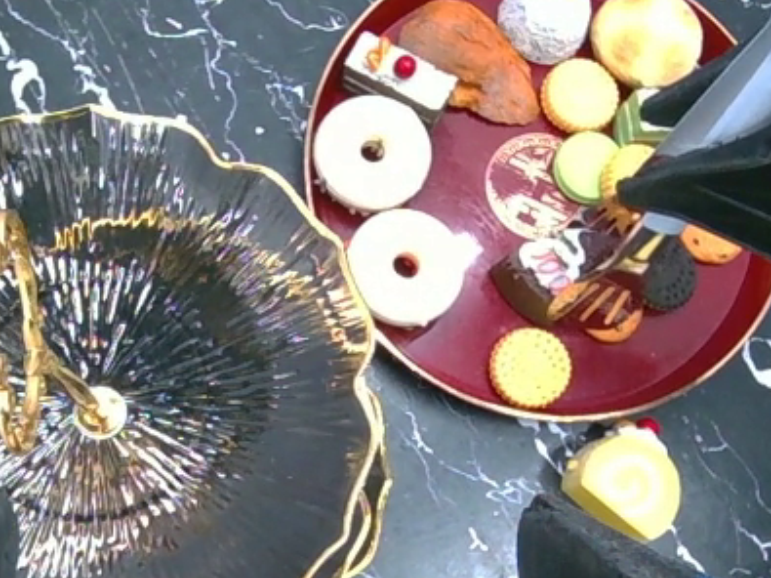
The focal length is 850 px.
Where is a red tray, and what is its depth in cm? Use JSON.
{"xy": [490, 159], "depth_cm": 52.8}
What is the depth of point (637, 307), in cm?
51.4
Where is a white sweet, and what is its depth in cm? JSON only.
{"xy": [543, 12], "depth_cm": 51.4}
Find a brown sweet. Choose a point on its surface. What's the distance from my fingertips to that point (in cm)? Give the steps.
Where the fingertips would meet: at (263, 501), depth ≈ 14.9 cm
Brown sweet: at (449, 32), depth ≈ 51.2 cm
Ahead = object depth − fingertip depth = 51.2 − 14.9 = 36.3 cm
Right of the fingertips ≈ 10.8 cm
Down from the fingertips ≈ -24.2 cm
Total distance = √(ahead² + right² + down²) = √(36.3² + 10.8² + (-24.2)²) = 44.9 cm
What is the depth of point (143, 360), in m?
0.261
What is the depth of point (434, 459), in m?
0.504
